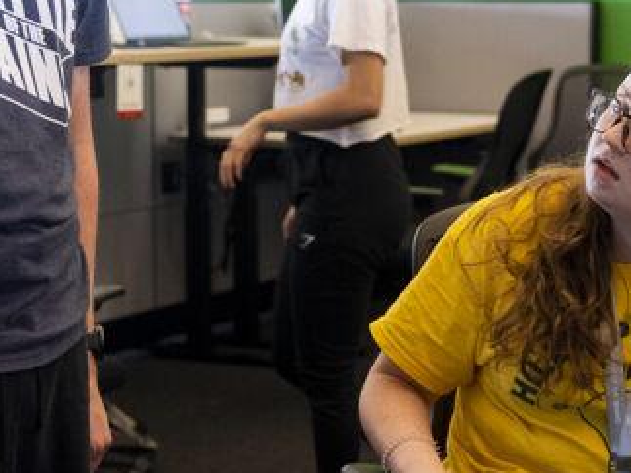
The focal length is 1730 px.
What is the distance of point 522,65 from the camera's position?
585cm

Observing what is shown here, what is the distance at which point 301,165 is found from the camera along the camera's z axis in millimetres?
3604

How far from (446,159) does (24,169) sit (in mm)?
4040

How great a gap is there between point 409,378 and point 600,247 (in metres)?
0.26

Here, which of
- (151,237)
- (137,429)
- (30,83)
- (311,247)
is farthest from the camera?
(151,237)

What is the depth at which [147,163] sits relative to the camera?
18.9 ft

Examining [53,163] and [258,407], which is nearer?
[53,163]

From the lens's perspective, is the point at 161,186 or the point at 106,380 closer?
the point at 106,380

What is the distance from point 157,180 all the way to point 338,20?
236 centimetres

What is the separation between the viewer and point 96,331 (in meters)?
1.97

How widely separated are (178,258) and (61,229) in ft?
13.8

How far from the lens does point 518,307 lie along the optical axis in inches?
72.8

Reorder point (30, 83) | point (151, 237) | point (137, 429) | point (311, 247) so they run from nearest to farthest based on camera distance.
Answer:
point (30, 83) < point (311, 247) < point (137, 429) < point (151, 237)

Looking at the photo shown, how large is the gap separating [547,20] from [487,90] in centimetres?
32

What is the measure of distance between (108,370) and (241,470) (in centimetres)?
83

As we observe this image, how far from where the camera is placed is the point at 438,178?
5636 mm

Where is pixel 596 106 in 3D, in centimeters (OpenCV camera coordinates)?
(32, -15, 194)

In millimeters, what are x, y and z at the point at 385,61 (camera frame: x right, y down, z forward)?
(145, -362, 3568)

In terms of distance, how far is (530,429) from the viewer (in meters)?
1.86

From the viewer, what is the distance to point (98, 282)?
539 cm

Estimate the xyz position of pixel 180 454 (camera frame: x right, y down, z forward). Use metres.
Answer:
(-0.35, 0.56, 4.49)

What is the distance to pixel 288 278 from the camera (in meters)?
3.51

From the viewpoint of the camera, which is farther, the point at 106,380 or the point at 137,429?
the point at 137,429
